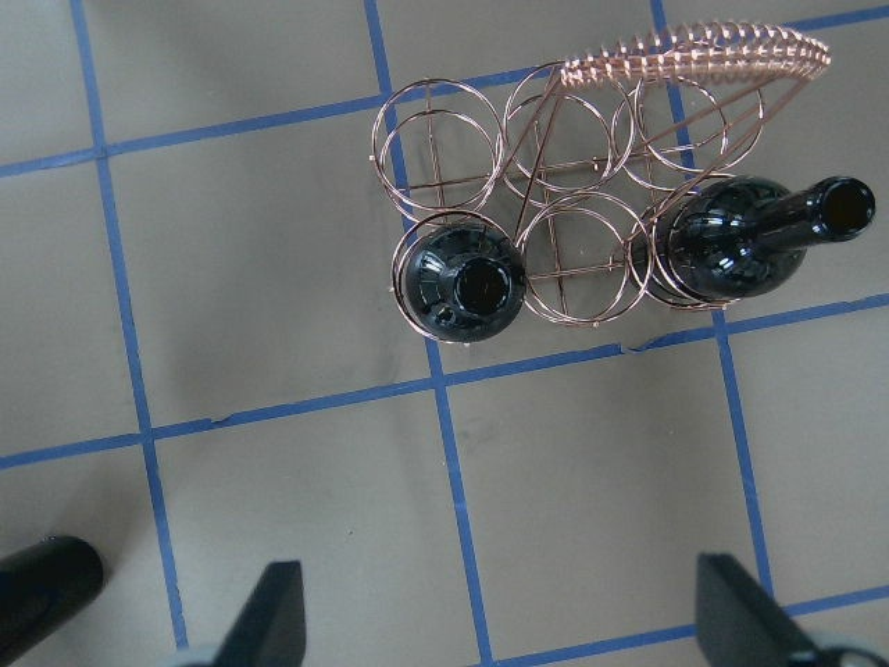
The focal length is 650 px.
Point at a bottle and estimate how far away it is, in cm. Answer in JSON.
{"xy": [464, 271], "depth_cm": 27.8}
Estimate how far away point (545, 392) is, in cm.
53.4
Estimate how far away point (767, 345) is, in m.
0.535
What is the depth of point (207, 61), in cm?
53.6
